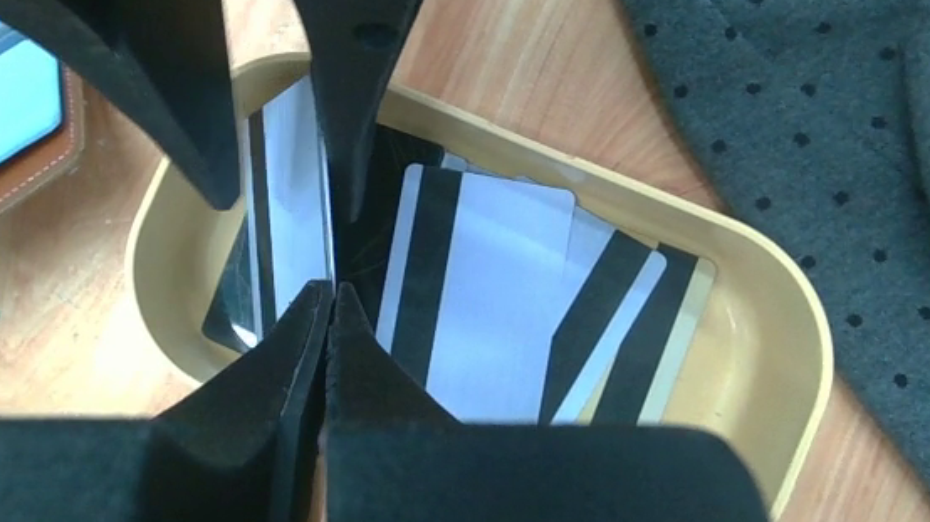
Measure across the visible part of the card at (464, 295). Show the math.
Physical size ≈ 5.6 cm
Edge pixels: (385, 281), (560, 313)
Size in pixels = √((560 - 385)² + (313 - 281)²) = 178 px
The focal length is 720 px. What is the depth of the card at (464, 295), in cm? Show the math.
Depth = focal length · physical size / size in pixels = 720 · 5.6 / 178 = 22.7 cm
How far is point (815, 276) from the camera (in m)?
0.213
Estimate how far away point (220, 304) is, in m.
0.238
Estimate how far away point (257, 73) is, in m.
0.213
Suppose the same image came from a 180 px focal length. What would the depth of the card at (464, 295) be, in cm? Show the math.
Depth = focal length · physical size / size in pixels = 180 · 5.6 / 178 = 5.7 cm
